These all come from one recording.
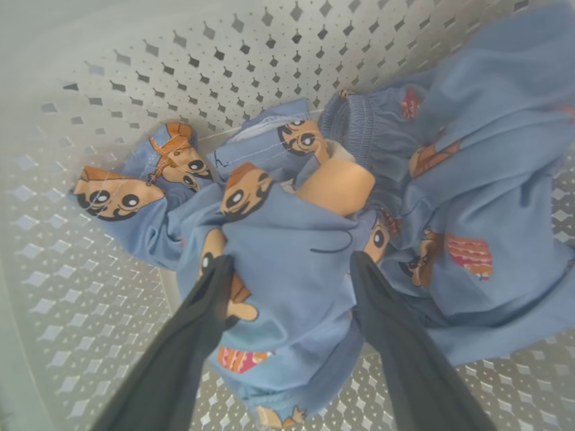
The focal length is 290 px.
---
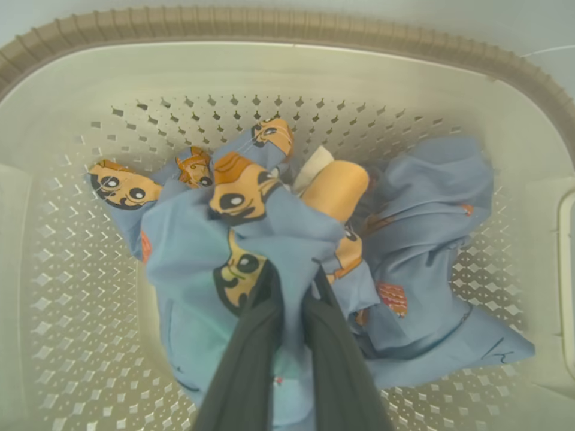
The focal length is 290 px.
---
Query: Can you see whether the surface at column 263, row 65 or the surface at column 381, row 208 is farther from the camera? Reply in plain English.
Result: It's the surface at column 381, row 208.
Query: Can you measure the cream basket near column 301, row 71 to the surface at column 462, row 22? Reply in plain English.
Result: It comes to 7.5 centimeters.
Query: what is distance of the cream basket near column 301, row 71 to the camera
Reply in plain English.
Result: Around 13.8 centimeters.
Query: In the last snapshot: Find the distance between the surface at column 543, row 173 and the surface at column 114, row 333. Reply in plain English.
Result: Around 26.3 centimeters.
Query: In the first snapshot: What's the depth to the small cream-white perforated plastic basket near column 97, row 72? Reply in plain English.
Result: The depth is 11.1 centimeters.
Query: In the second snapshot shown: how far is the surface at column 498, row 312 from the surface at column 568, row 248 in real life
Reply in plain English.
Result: 5.6 centimeters
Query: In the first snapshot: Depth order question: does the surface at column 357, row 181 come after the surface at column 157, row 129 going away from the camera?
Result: No
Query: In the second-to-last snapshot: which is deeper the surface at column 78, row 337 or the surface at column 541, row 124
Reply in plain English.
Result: It would be the surface at column 78, row 337.
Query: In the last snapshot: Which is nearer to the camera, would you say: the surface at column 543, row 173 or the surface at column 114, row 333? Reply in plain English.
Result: I'd say the surface at column 543, row 173.
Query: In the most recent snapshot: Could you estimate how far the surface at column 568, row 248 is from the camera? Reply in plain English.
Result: It's roughly 13.9 centimeters from the lens.
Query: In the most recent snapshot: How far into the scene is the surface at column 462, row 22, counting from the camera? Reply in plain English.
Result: 12.5 centimeters, roughly.
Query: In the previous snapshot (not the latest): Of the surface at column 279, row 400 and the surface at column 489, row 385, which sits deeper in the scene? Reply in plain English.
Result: The surface at column 489, row 385 is further.
